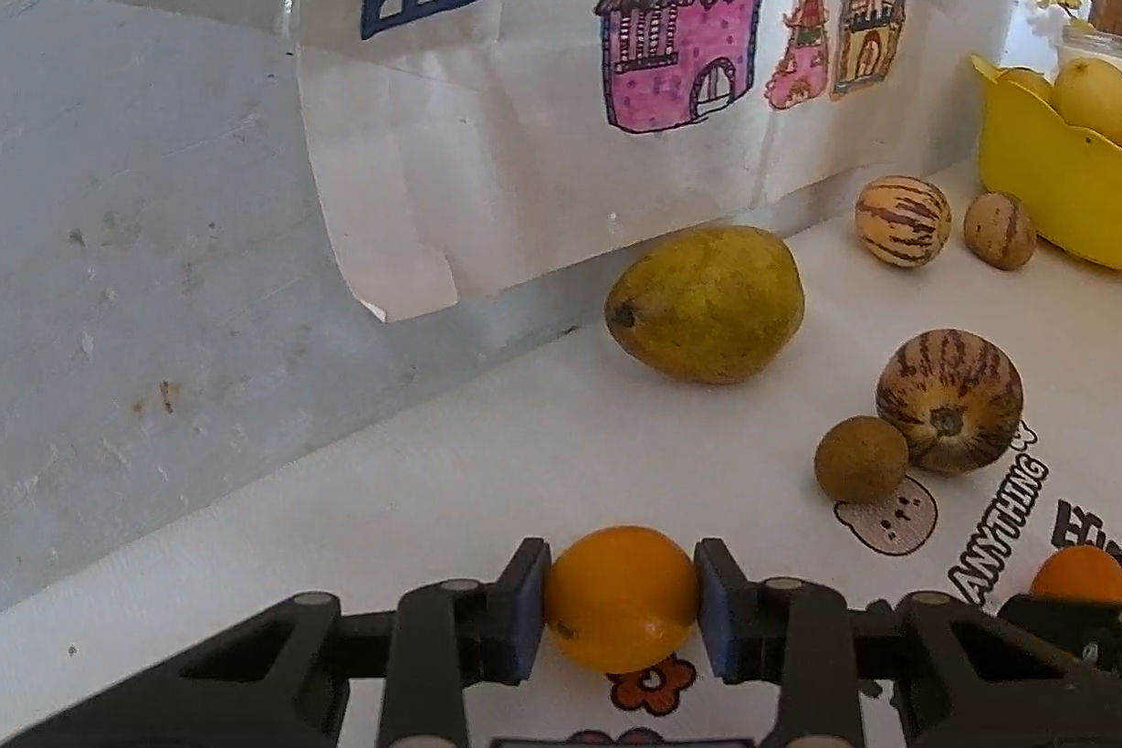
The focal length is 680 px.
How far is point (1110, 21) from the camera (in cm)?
39.2
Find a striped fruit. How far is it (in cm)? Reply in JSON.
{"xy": [900, 215], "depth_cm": 31.2}
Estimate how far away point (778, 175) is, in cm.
28.6
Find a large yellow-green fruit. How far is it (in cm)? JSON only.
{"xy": [713, 301], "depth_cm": 21.0}
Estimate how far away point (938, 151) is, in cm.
44.2
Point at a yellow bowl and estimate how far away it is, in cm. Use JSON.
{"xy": [1114, 206], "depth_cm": 33.5}
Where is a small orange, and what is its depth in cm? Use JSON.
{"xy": [622, 590], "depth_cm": 12.9}
